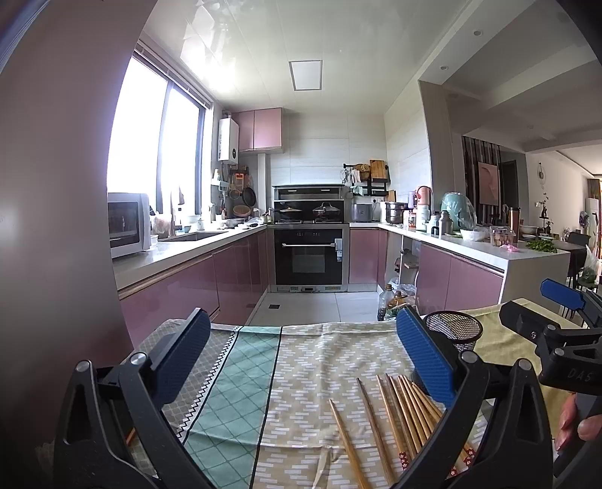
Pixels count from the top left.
Q1. In the actual world, pixel (340, 231) is how far from pixel (488, 159)? Answer in feet.
A1. 9.9 ft.

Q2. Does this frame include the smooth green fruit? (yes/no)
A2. No.

Q3. Given 0.43 ft, is the chopsticks at (398, 413) nearer the camera than that? (yes/no)
A3. No.

